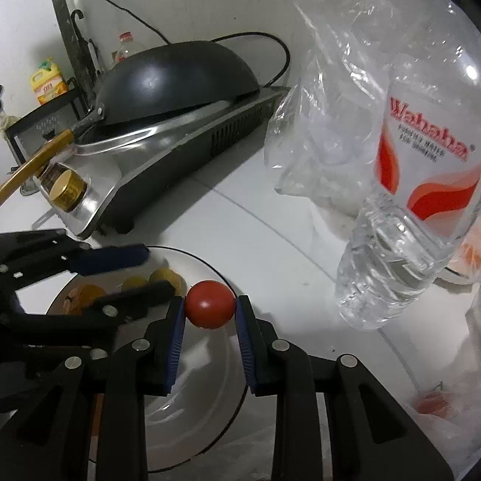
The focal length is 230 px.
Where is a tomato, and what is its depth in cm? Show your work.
Location: (209, 299)
Endpoints: (205, 328), (214, 281)
Size in pixels = √((214 − 205)² + (328 − 281)²) = 48 px
Physical size ≈ 2.5 cm
Distance from the camera = focal length × physical size ÷ size in pixels = 230 × 2.5 ÷ 48 = 12.0 cm
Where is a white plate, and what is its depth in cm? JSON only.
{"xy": [186, 421], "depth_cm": 11.2}
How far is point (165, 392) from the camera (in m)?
0.064
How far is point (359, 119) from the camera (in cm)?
10.3
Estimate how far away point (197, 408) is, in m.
0.118
